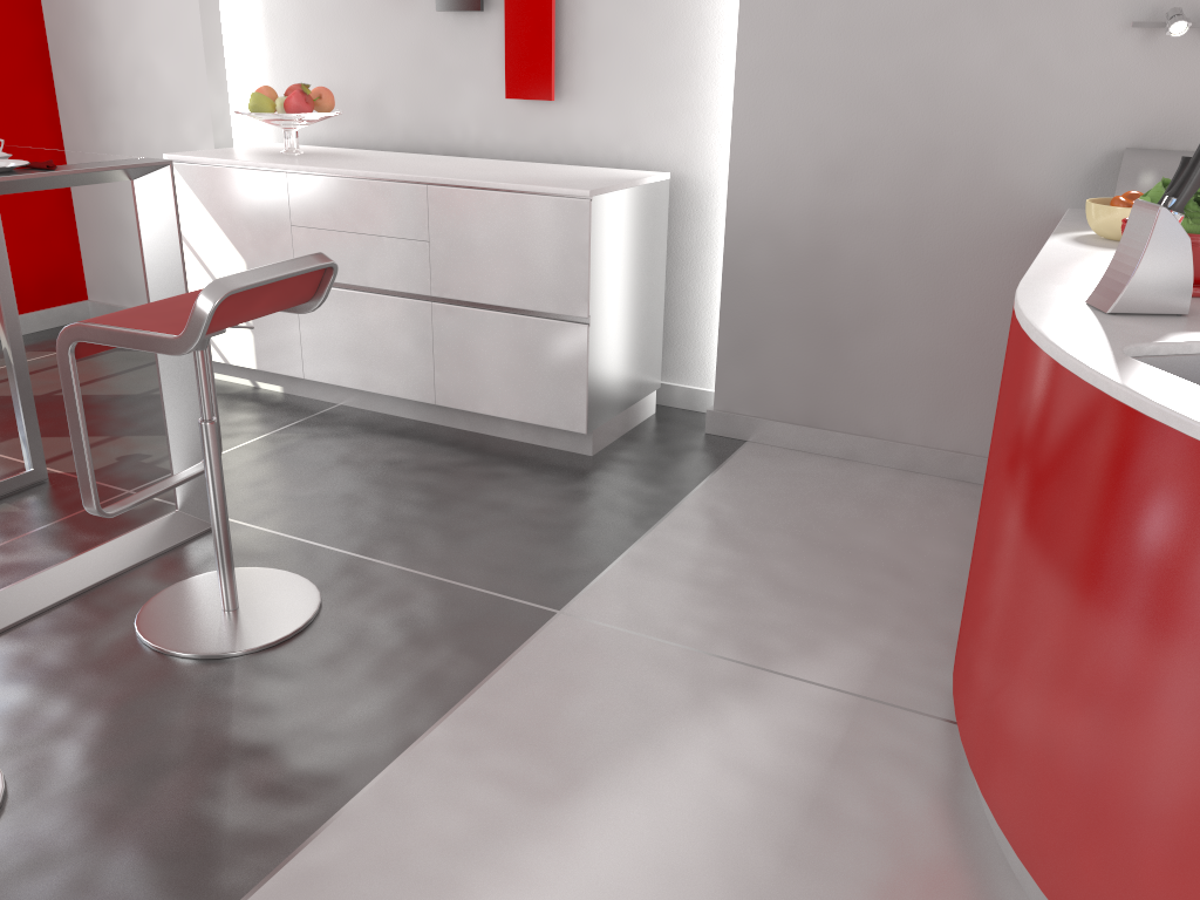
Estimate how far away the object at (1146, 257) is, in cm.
174.3
